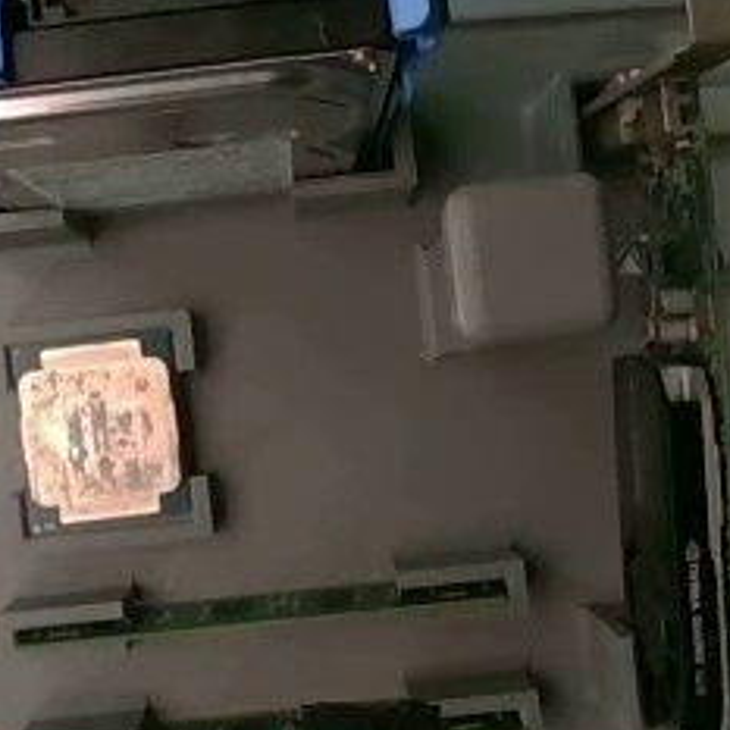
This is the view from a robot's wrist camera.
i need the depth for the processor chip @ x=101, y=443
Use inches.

13.6 in, roughly.

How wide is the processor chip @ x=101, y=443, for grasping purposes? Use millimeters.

Just about 43 mm.

